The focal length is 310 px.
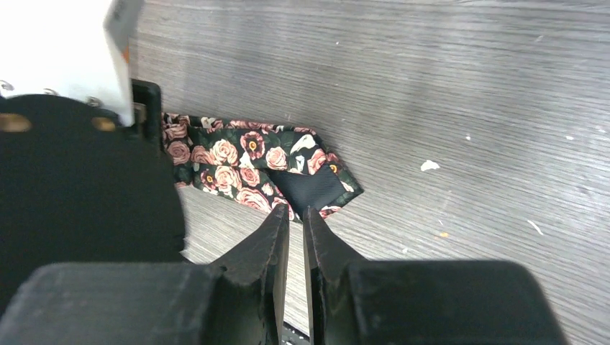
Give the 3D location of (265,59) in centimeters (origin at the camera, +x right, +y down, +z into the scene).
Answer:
(-2.7, -8.7, 23.0)

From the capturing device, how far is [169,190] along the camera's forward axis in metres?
0.086

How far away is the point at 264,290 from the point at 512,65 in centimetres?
16.8

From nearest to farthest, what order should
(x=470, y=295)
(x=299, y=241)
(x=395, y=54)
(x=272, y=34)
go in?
(x=470, y=295) → (x=395, y=54) → (x=272, y=34) → (x=299, y=241)

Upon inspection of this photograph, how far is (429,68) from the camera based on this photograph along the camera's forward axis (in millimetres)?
176

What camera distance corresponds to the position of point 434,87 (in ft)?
0.582

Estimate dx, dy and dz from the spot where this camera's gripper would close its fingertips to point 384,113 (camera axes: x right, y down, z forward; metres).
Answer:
(0.056, -0.058, 0.047)

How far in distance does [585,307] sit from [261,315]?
7.88 inches

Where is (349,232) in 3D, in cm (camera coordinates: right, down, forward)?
(3.6, 4.2, 23.3)

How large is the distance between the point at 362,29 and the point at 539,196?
5.41 inches

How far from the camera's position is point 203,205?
1.021 ft

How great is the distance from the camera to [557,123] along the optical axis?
0.154 meters

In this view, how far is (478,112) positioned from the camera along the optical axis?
17.0cm

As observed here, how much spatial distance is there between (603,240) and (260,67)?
9.09 inches

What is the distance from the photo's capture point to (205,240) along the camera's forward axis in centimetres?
32.8

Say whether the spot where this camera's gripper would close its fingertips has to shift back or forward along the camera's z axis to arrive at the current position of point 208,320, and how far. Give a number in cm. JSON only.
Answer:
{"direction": "back", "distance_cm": 11.2}

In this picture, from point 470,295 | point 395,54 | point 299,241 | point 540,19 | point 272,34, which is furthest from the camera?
point 299,241

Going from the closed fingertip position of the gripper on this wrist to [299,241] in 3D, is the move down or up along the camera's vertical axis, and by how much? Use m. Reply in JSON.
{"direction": "down", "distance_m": 0.036}

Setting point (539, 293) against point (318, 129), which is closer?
point (539, 293)

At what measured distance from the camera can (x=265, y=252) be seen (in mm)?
88

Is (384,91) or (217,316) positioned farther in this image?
(384,91)

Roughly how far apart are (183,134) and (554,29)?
26.9cm

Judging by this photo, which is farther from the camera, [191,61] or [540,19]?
[191,61]

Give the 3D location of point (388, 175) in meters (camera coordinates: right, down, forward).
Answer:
(0.058, -0.001, 0.205)

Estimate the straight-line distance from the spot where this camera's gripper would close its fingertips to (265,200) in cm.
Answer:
11.2

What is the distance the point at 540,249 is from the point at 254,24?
23.3cm

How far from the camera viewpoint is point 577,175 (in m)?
0.155
